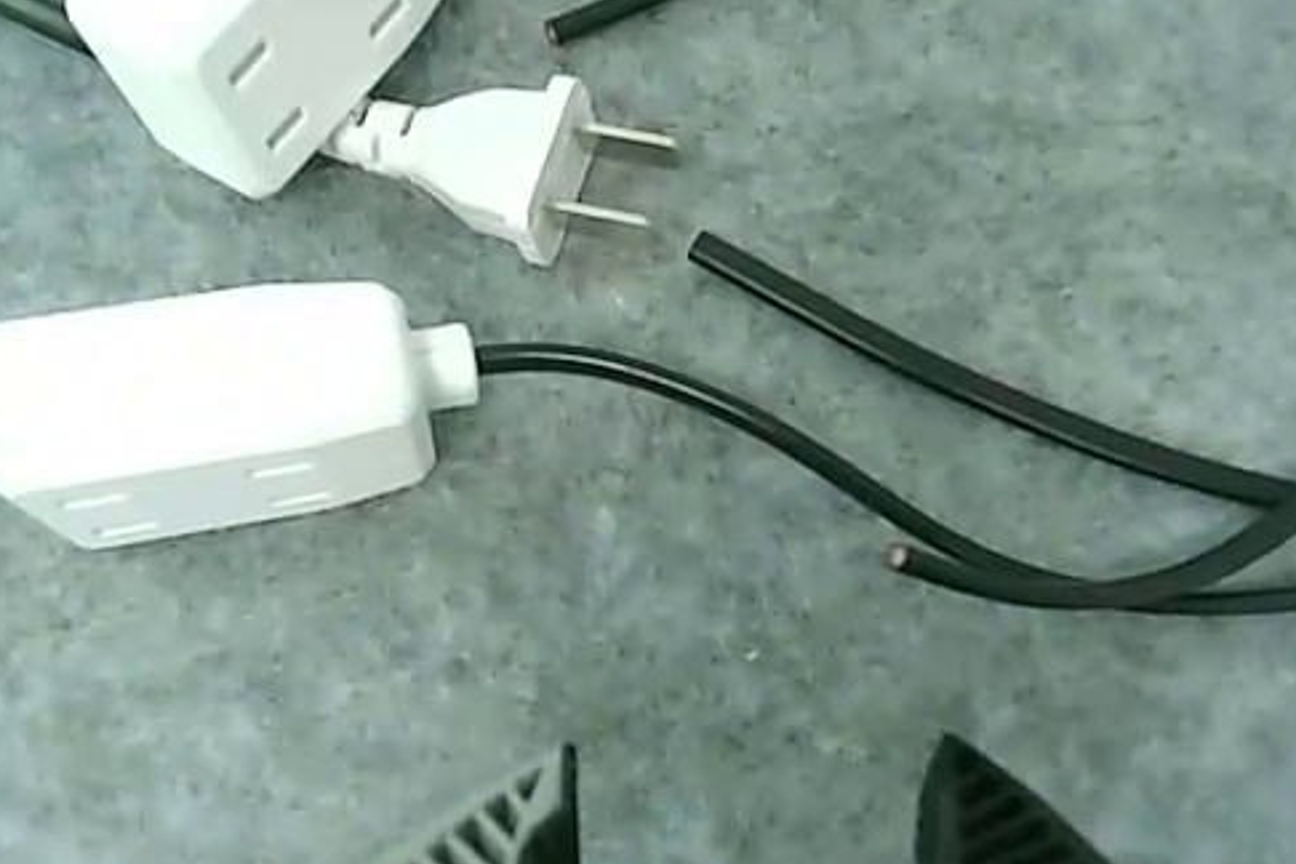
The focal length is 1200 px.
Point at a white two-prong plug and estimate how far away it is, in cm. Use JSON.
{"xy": [505, 156], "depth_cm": 16.8}
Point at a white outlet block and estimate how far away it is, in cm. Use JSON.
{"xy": [244, 44], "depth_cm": 15.3}
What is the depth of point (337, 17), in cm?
16.3
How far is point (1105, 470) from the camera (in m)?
0.174
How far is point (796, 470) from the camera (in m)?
0.172
